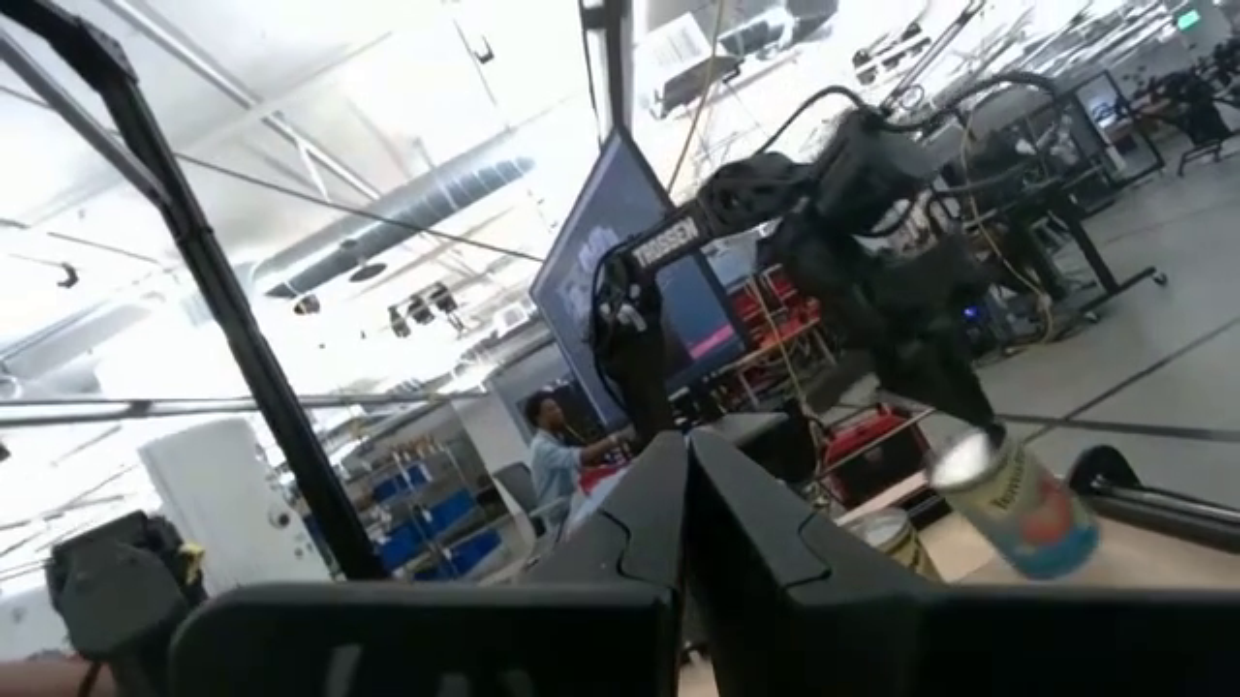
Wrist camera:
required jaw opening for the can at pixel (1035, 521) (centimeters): 6.4
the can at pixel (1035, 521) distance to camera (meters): 0.433
